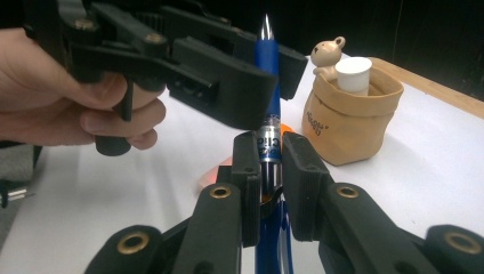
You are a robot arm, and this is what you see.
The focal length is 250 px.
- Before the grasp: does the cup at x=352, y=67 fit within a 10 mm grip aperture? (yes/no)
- no
